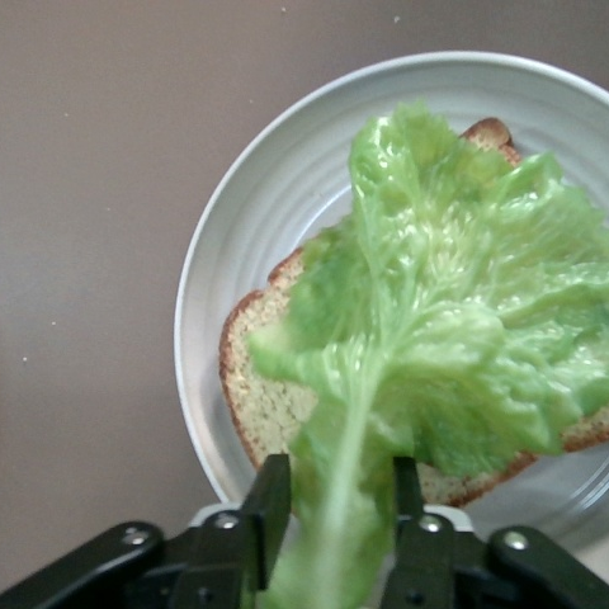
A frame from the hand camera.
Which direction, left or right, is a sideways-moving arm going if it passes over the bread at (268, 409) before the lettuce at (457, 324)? Right
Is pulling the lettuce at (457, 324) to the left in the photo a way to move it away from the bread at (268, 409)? No
